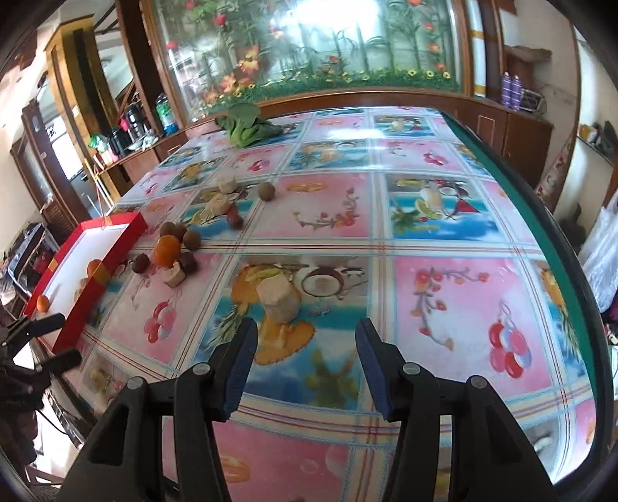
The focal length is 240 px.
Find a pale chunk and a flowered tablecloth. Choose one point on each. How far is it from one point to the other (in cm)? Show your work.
Pale chunk: pixel (280, 298), depth ≈ 15.2 cm
Flowered tablecloth: pixel (424, 231), depth ≈ 20.2 cm
Difference in the image plane ≈ 13.7 cm
Depth difference = 20.2 - 15.2 = 5.0 cm
Straight-line distance = sqrt(difference in the image plane^2 + depth difference^2) = sqrt(13.7^2 + 5.0^2) = 14.6 cm
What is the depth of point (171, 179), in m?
0.45
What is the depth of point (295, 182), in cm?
30.3
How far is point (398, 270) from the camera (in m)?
0.18
